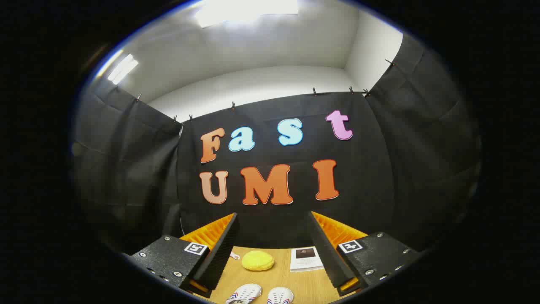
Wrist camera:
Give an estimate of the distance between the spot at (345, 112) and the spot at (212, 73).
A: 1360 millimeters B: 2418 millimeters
B

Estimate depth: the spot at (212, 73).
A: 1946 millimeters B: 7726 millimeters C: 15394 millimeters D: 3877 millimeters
A

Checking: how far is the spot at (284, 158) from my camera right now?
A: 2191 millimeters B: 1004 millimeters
B

